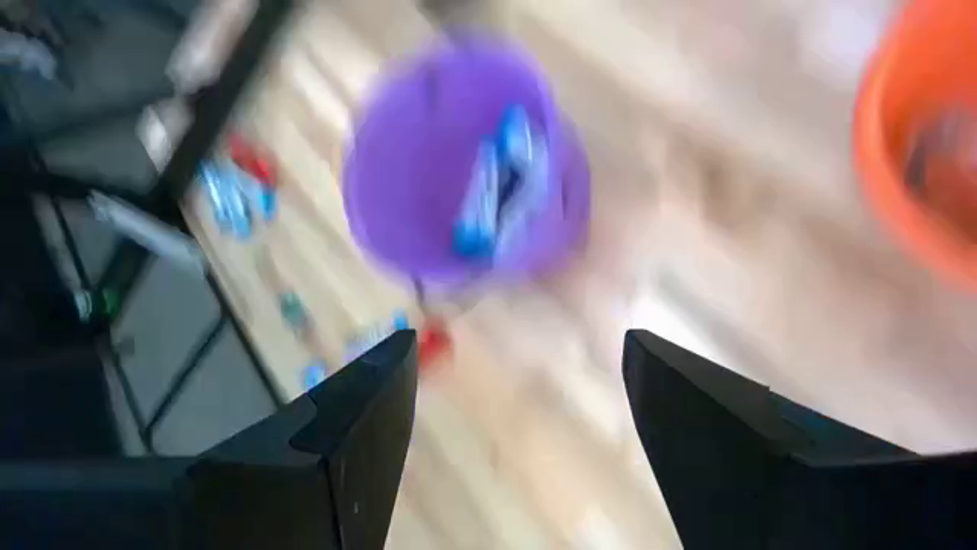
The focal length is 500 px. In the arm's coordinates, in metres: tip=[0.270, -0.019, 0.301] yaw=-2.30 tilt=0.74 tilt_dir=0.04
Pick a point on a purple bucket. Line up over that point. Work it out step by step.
Purple bucket: at (438, 104)
Where the gripper would land: (721, 346)
Gap right in the picture ≈ -0.187 m
Gap up in the picture ≈ 0.194 m
Picture right, in the arm's axes = (cos(yaw), sin(yaw)) = (cos(-2.30), sin(-2.30)) = (-0.666, -0.746)
Picture up, in the arm's axes = (-sin(yaw), cos(yaw)) = (0.746, -0.666)
Move = gap right × picture right + gap up × picture up = -0.187 × (-0.666, -0.746) + 0.194 × (0.746, -0.666) = (0.269, 0.010) m
Goal = tip + move = (0.270, -0.019) + (0.269, 0.010) = (0.539, -0.009) m
Length of the move = √(0.269² + 0.010²) = 0.269 m
Lined up already (within 0.02 m)? 0.269 ≥ 0.02, so no
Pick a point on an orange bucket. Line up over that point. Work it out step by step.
Orange bucket: at (918, 98)
Where the gripper would land: (721, 346)
Gap right in the picture ≈ 0.114 m
Gap up in the picture ≈ 0.133 m
Picture right, in the arm's axes = (cos(yaw), sin(yaw)) = (cos(-2.30), sin(-2.30)) = (-0.666, -0.746)
Picture up, in the arm's axes = (-sin(yaw), cos(yaw)) = (0.746, -0.666)
Move = gap right × picture right + gap up × picture up = 0.114 × (-0.666, -0.746) + 0.133 × (0.746, -0.666) = (0.023, -0.174) m
Goal = tip + move = (0.270, -0.019) + (0.023, -0.174) = (0.293, -0.193) m
Length of the move = √(0.023² + (-0.174)²) = 0.176 m
Lined up already (within 0.02 m)? 0.176 ≥ 0.02, so no
